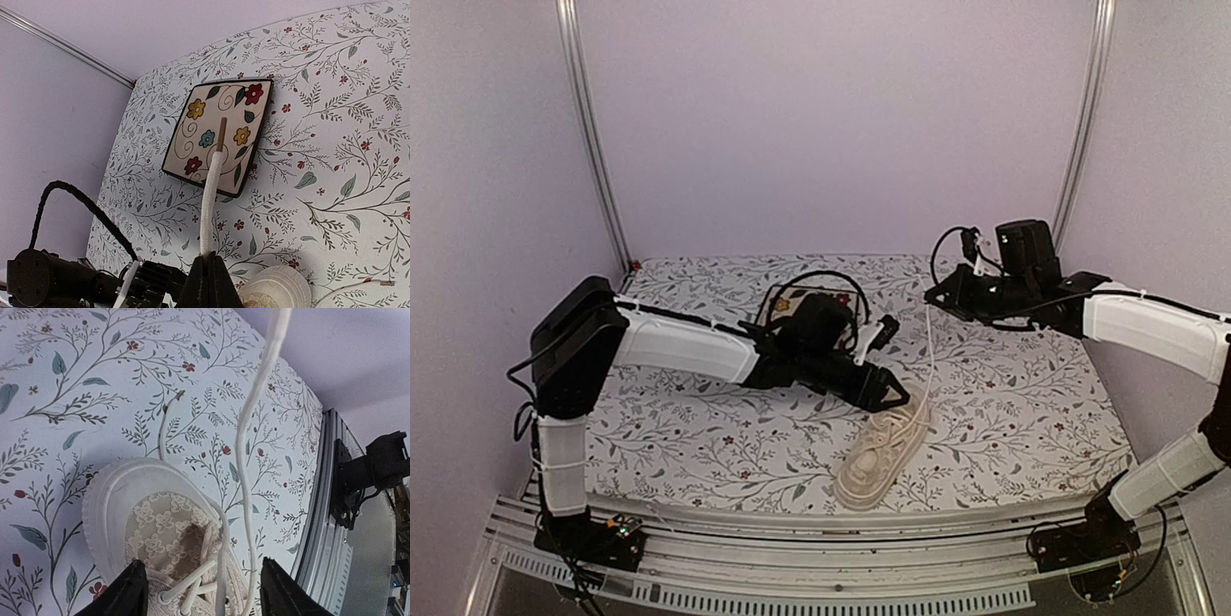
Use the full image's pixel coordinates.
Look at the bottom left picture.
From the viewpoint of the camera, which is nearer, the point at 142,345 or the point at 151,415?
the point at 151,415

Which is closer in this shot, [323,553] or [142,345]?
[142,345]

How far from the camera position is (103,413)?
18.1 cm

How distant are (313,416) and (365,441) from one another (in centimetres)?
28.9

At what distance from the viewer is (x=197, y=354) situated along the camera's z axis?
27.6 centimetres

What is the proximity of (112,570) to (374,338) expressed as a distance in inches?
23.16

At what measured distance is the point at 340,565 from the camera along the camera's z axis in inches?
11.78

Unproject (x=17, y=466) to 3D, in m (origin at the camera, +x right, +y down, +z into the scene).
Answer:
(-0.144, 0.004, 0.127)

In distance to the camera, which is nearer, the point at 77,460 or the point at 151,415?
the point at 77,460

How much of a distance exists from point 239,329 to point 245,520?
350 millimetres

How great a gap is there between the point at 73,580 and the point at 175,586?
0.263 ft

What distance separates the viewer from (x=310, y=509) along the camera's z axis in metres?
0.300

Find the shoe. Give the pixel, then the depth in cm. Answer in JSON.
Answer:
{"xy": [151, 520], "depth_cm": 13.2}

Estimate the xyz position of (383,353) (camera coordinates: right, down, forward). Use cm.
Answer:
(40.7, -24.5, 34.4)

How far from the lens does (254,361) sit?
1.157 ft

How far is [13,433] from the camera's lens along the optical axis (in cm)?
13.0

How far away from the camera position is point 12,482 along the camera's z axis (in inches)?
4.78

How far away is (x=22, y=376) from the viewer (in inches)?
5.67
